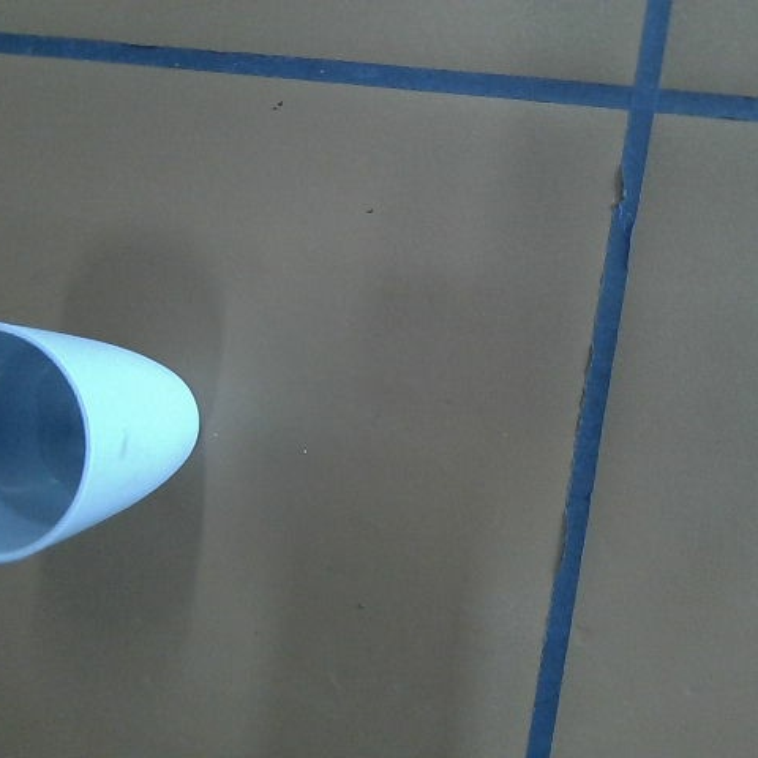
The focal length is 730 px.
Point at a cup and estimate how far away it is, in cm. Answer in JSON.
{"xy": [38, 430], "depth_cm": 31.0}
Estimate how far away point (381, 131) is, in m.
0.32
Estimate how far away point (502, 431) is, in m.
0.31
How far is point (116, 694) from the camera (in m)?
0.34
